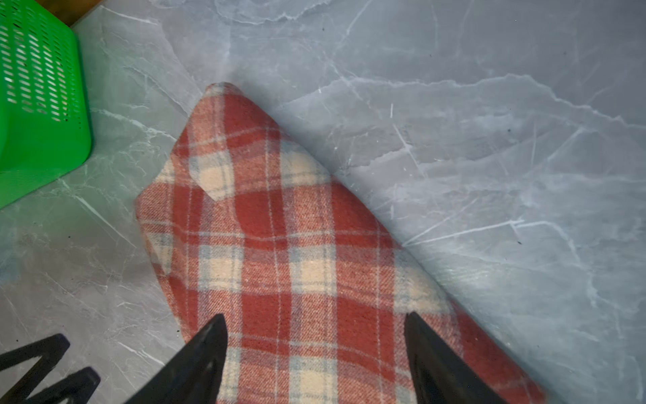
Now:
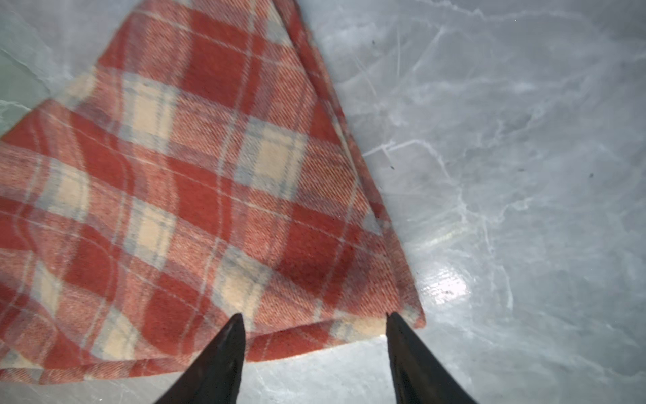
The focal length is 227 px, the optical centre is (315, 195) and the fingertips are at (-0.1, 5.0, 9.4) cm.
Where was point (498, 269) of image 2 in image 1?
[629, 359]
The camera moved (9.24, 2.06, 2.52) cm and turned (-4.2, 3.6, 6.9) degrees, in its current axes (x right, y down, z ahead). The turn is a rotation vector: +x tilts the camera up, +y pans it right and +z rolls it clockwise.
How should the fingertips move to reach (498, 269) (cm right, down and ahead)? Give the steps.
Same point in image 1: (629, 359)
Lens distortion: small
Without the rotation = (629, 359) rotated by (4.2, -3.6, -6.9) degrees = (594, 291)
Shift in x = 594 - 498 = 96 px
Pixels from centre = 594 - 315 = 279 px
Depth = (focal length × move right - pixels from centre × move ahead) / shift = (227 × 9.24 - 279 × 2.52) / 96 = (2097.48 - 703.08) / 96 = 1394.4 / 96 = 14.5 cm
Right of the camera ≈ 11.7 cm
Down from the camera ≈ 4.5 cm
Offset = (right, down, depth) - fingertips = (11.7, 4.5, 14.5) - (-0.1, 5.0, 9.4) = (11.8, -0.5, 5.1) cm
Between the fingers? no
